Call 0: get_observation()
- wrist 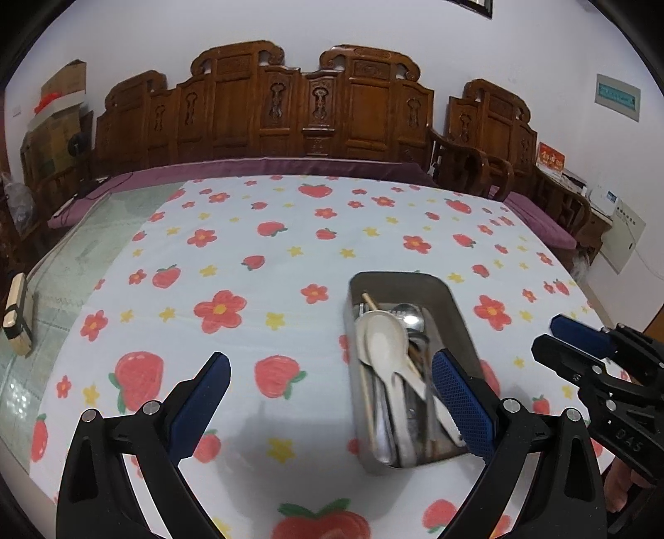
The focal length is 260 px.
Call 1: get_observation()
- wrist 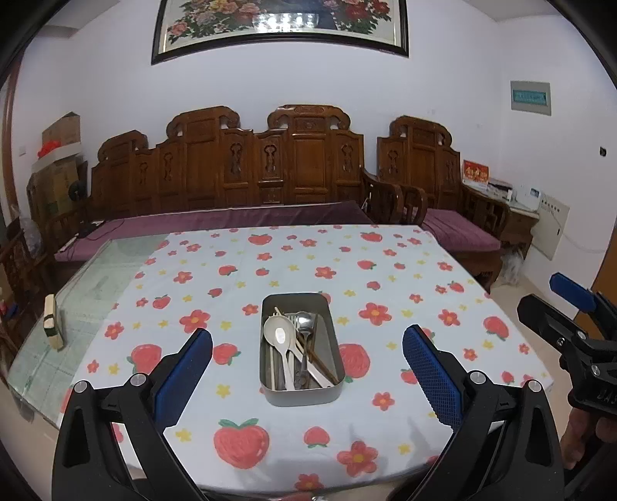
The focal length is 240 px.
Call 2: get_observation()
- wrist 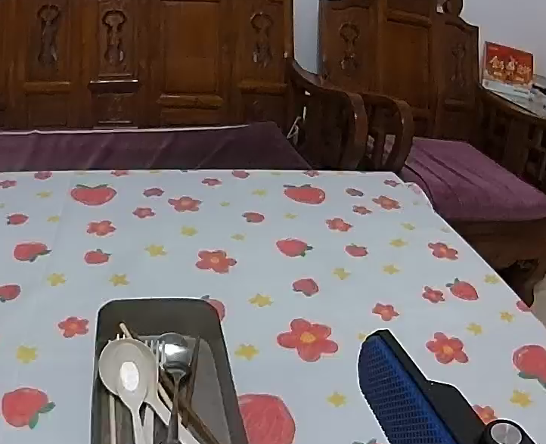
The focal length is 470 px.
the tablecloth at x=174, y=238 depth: 67.6 cm
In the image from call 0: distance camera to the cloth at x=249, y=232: 42.8 cm
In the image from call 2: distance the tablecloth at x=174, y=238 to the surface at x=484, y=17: 167.2 cm
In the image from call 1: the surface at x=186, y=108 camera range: 118.8 cm
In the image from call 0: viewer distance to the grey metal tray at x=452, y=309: 26.7 cm
